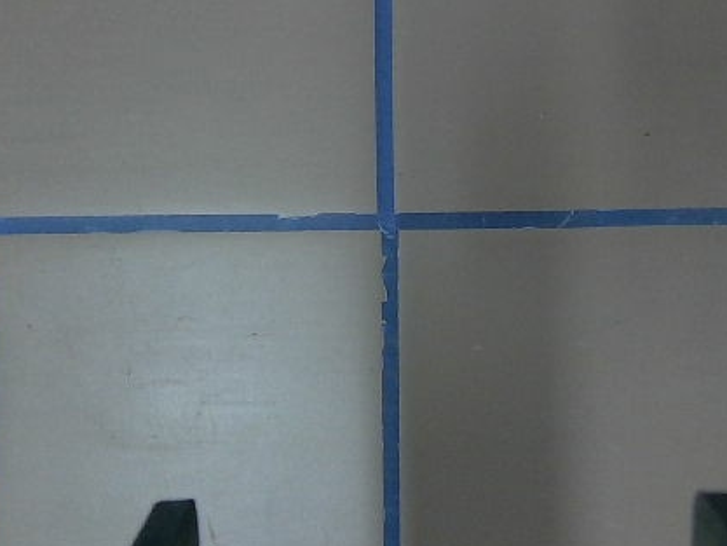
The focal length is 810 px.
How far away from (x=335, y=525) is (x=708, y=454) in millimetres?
223

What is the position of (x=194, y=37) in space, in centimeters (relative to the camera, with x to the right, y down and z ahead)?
(-9.7, -13.5, 45.9)

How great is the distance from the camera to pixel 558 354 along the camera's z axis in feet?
1.557

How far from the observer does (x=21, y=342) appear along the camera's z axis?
0.477m

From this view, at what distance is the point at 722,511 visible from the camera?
0.136 m

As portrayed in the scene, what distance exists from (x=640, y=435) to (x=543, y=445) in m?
0.058

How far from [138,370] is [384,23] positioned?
0.809 feet

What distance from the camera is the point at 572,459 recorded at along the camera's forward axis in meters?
0.481

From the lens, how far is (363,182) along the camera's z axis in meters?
0.466

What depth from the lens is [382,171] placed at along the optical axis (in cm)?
46.5

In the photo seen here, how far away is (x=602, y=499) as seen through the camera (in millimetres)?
483

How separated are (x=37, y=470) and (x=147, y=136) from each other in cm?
20.5

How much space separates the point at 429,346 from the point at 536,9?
8.04 inches

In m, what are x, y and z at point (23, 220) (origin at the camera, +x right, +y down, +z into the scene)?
(-0.196, -0.030, 0.470)

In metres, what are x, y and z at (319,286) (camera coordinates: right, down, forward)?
(-0.025, 0.008, 0.472)

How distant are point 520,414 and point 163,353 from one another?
212 millimetres

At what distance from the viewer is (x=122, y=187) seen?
1.535 feet

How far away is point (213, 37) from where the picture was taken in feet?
1.505
